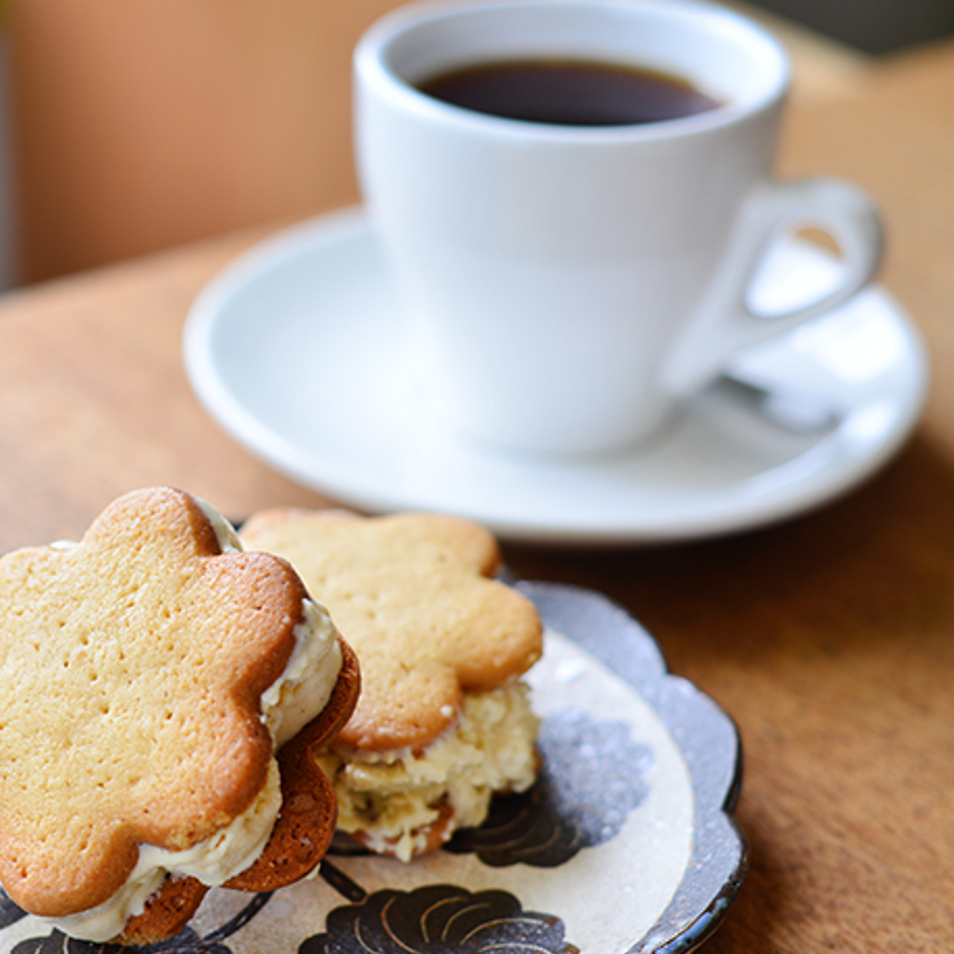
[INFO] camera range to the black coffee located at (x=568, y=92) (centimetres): 43.4
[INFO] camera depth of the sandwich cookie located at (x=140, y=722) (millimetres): 301
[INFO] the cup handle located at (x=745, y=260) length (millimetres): 54
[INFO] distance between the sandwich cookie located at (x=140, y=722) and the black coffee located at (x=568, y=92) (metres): 0.193
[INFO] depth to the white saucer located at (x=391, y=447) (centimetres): 42.9
